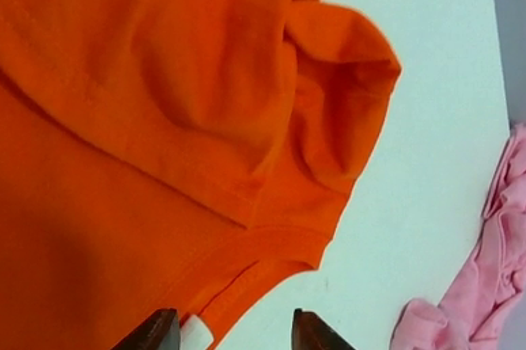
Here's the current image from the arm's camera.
On the horizontal interval spanning the centers of the folded sleeve near 333,101 and the collar near 253,277, which end, right or left, is the collar near 253,277 at?
left

To keep the collar near 253,277 from colliding with the folded sleeve near 333,101, which sideways direction in the image should it not be moved, left or right?
right

